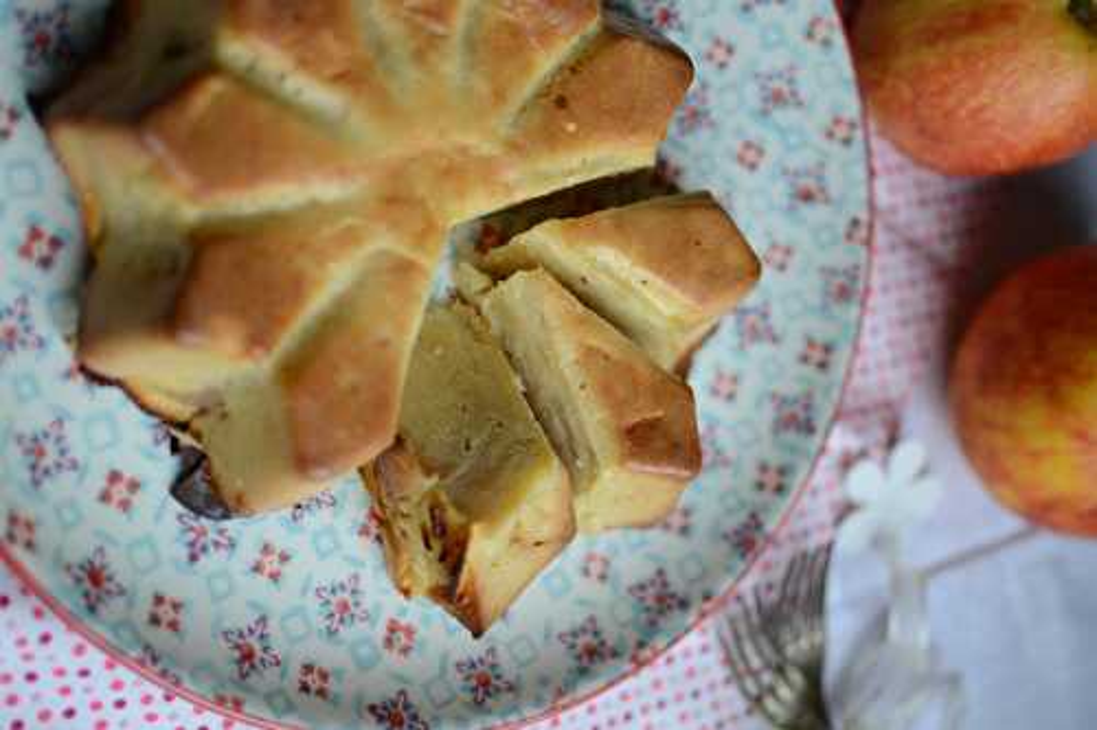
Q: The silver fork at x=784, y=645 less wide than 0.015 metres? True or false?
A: False.
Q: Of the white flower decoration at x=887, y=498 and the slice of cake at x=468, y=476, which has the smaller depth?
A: The slice of cake.
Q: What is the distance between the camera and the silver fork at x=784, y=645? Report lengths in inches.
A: 20.4 inches.
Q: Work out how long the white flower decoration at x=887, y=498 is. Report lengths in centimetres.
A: 3.7 centimetres.
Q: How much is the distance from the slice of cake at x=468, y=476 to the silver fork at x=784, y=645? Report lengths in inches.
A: 4.9 inches.
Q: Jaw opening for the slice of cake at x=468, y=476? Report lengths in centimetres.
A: 4.7 centimetres.
